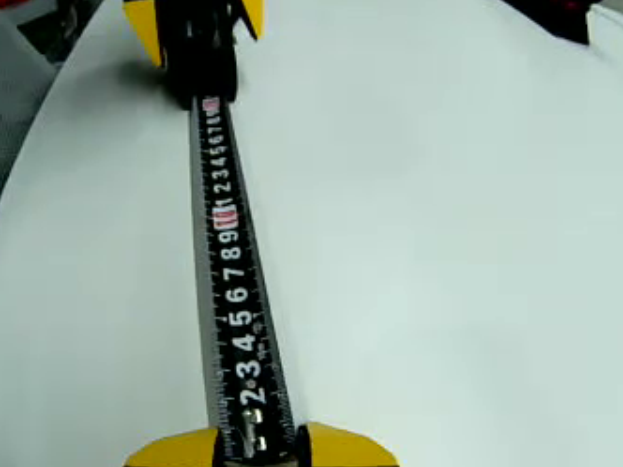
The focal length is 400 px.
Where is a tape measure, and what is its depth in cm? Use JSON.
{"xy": [254, 421], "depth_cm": 11.5}
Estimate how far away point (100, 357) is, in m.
0.145
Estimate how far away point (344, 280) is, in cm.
16.3
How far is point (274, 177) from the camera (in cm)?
20.4
